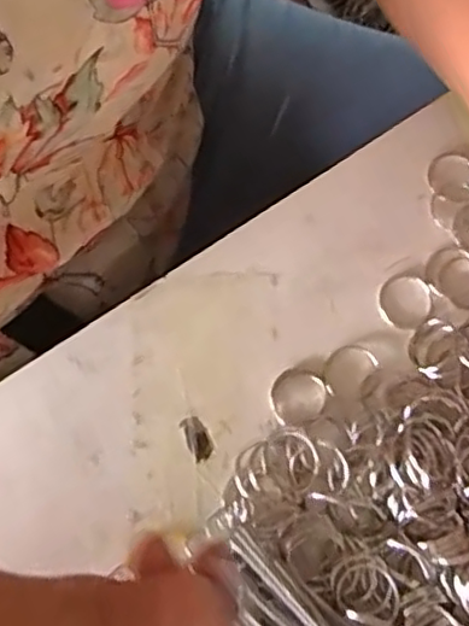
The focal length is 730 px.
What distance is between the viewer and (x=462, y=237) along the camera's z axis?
0.330 m

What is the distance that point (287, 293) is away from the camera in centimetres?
33.2

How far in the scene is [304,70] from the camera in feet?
1.368

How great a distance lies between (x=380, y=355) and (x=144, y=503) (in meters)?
0.116

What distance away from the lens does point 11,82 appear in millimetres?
197

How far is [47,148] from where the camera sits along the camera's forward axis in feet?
0.781

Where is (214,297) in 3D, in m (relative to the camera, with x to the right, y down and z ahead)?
(-0.008, -0.009, 0.332)

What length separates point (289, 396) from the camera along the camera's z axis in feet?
1.067

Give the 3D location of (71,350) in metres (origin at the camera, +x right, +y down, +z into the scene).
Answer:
(-0.068, 0.013, 0.331)

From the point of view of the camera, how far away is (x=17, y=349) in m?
0.358

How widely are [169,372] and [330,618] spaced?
11.6 cm

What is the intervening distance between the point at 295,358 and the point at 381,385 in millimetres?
39

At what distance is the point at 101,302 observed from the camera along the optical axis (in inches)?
14.79

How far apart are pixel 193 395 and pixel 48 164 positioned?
12.4 centimetres

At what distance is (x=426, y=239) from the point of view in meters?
0.332

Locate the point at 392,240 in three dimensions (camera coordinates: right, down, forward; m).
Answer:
(0.074, -0.034, 0.332)
